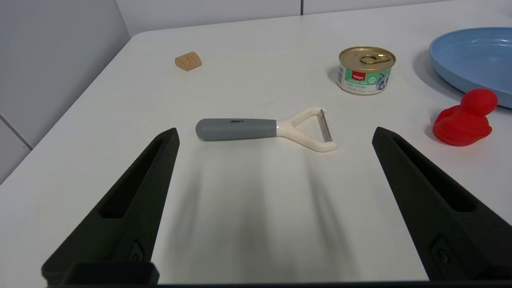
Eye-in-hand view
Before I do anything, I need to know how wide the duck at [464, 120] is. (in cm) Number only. 4
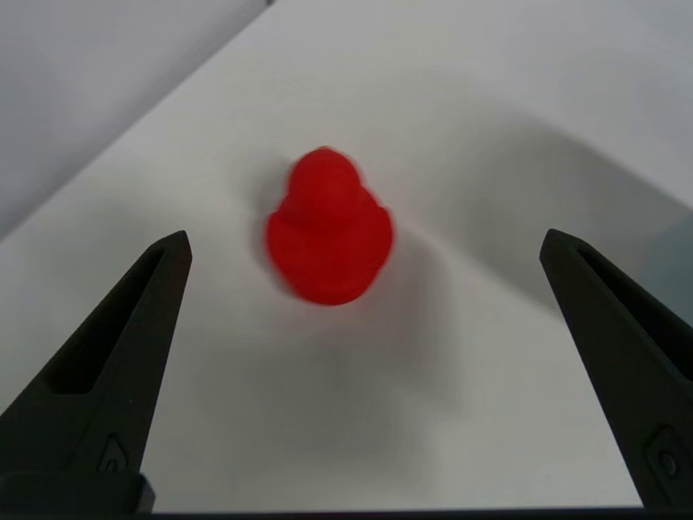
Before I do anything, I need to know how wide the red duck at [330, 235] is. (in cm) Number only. 5
